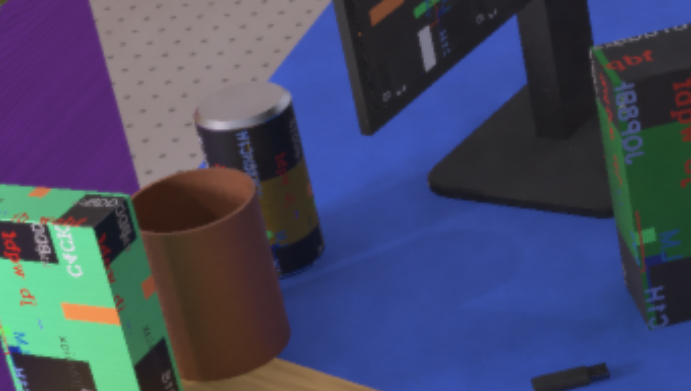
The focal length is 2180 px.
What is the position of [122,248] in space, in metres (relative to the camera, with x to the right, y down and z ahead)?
(-0.126, 0.030, 1.231)

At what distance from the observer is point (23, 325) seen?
1274 millimetres

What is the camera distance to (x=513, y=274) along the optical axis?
1.419 meters

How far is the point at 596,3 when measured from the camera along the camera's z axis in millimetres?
1783

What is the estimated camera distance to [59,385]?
1.285 metres

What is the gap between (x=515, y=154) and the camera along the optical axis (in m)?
1.548

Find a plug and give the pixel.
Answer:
[570, 379]

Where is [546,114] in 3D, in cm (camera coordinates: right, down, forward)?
(14.2, -5.7, 155.2)

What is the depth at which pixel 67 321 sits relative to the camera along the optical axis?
125.3 cm

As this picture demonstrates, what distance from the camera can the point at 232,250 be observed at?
4.385 ft

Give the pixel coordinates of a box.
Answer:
(82, 327)

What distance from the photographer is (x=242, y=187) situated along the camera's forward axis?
1384mm
